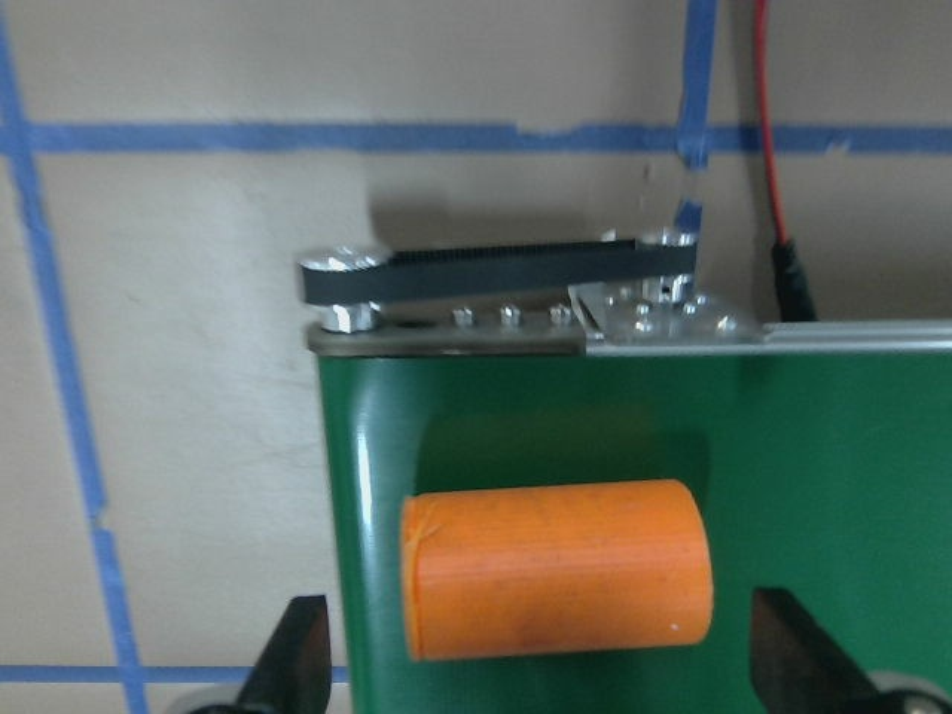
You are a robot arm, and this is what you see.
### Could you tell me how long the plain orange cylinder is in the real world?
approx. 8.3 cm

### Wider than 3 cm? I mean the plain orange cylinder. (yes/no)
yes

